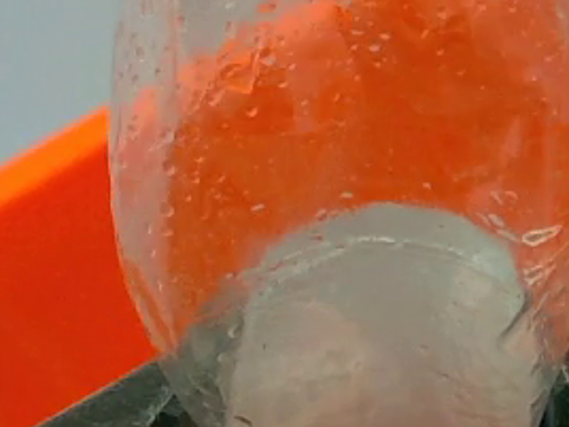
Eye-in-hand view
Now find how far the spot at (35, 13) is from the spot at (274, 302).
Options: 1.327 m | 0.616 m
0.616 m

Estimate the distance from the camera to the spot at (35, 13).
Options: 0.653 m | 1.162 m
0.653 m

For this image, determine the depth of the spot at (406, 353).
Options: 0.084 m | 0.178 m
0.084 m

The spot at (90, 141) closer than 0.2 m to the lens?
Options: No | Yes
No

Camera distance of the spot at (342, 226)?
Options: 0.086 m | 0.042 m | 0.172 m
0.086 m

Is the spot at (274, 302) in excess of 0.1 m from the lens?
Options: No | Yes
No

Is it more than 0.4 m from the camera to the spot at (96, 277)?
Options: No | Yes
No

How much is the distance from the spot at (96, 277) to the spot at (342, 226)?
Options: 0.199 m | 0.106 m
0.199 m

